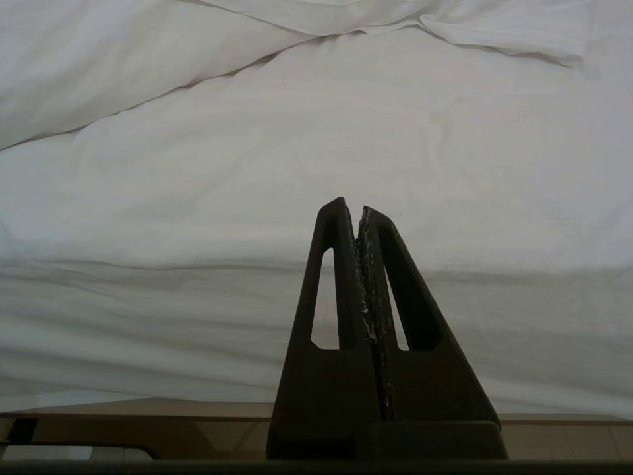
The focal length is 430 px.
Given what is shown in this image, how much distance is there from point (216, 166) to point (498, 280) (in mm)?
210

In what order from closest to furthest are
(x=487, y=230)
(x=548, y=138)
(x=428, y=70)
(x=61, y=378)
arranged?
(x=487, y=230) < (x=548, y=138) < (x=428, y=70) < (x=61, y=378)

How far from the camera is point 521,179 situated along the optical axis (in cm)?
29.9

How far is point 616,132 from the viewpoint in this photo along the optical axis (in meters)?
0.321

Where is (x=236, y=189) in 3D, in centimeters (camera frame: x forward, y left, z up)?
(29.5, 5.5, 3.3)

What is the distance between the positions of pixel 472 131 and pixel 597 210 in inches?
4.04

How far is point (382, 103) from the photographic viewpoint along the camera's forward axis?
0.340m

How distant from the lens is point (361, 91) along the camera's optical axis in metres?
0.347

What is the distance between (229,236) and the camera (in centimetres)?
28.7

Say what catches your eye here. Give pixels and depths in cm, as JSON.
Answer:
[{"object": "cloth", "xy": [324, 132], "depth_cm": 31.6}]

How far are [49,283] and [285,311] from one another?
175 millimetres

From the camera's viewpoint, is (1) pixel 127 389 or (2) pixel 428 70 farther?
(1) pixel 127 389

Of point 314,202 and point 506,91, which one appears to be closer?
point 314,202

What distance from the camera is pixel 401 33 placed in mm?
407

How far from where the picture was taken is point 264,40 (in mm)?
372

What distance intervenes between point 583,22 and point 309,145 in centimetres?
28.9

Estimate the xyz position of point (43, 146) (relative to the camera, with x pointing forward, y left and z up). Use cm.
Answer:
(31.0, 19.6, 6.6)

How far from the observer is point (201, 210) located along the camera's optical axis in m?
0.292
